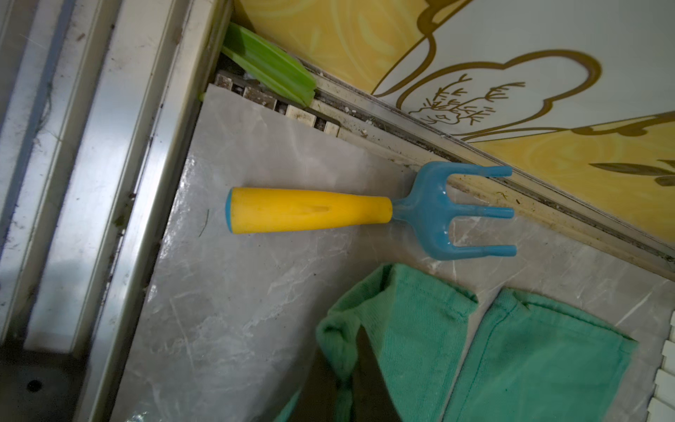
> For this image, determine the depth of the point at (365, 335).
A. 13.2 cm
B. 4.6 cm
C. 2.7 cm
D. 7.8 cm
D. 7.8 cm
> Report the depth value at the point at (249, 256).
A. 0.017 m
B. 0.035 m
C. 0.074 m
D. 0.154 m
D. 0.154 m
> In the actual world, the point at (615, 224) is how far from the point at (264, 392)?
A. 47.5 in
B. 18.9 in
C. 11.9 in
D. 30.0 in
B. 18.9 in
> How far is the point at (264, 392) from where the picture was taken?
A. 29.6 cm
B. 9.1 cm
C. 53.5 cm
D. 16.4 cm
D. 16.4 cm
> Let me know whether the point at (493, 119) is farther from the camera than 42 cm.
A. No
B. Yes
A. No
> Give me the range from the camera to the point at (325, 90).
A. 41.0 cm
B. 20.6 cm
B. 20.6 cm
